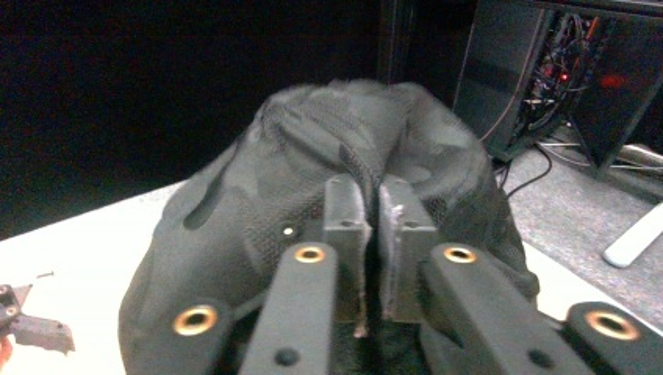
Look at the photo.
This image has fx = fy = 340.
Operator: From where this photo was taken, how far away is point <546, 75>? Tell me briefly.
Robot: 1.56 meters, roughly.
Operator: From where this photo was taken, how far away is point <574, 66>? Tell me briefly.
Robot: 1.59 meters, roughly.
Operator: From where this photo was taken, how far away is point <144, 150>? Tell me briefly.
Robot: 1.01 meters, roughly.
Operator: From where this photo was taken, how far away is point <358, 42>? Tell me briefly.
Robot: 1.29 meters, roughly.
Operator: From where this photo was taken, how far away is point <43, 119>? Tell me briefly.
Robot: 0.82 meters, roughly.
